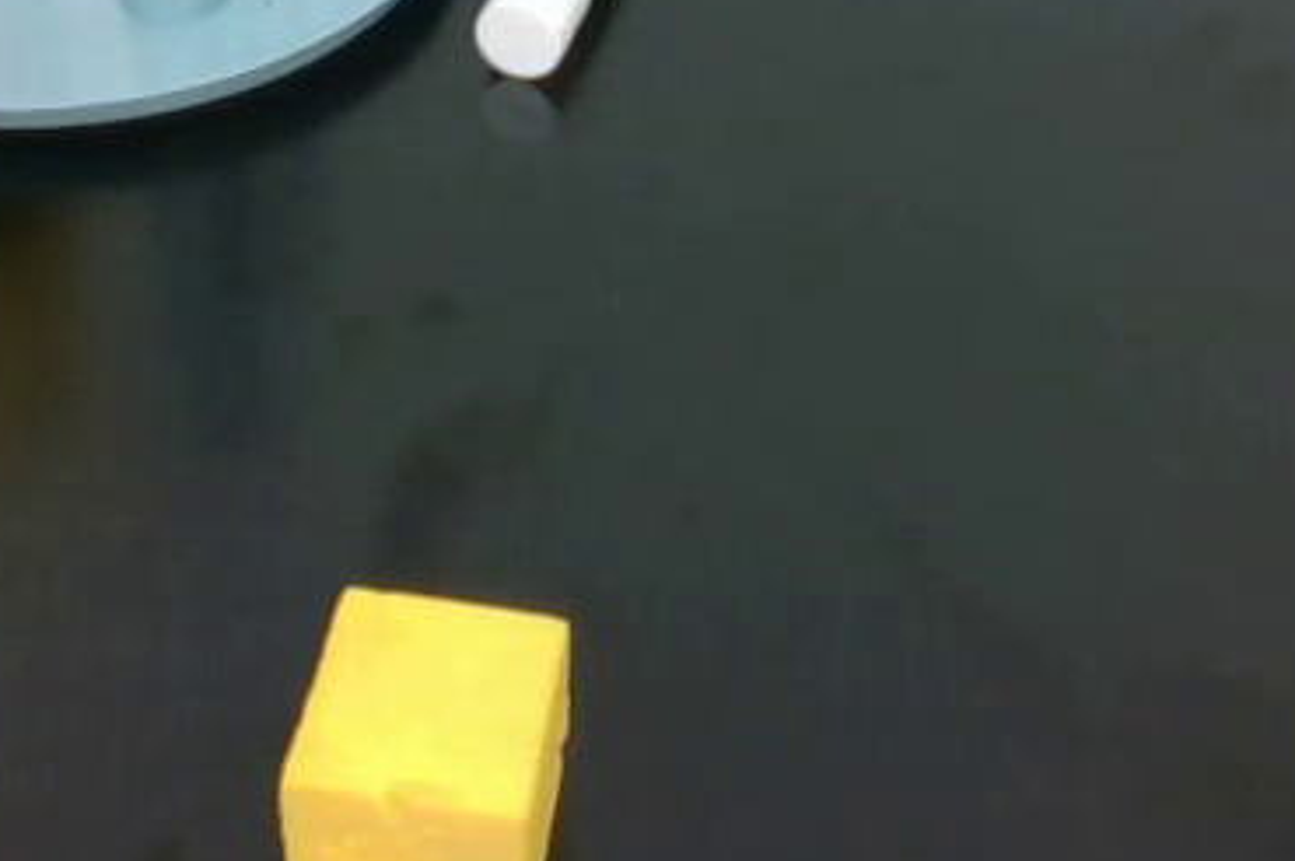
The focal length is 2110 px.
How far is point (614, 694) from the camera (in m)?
0.35
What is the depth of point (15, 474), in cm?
38.0
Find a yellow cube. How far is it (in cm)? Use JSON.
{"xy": [432, 740], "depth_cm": 30.0}
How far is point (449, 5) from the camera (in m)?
0.50
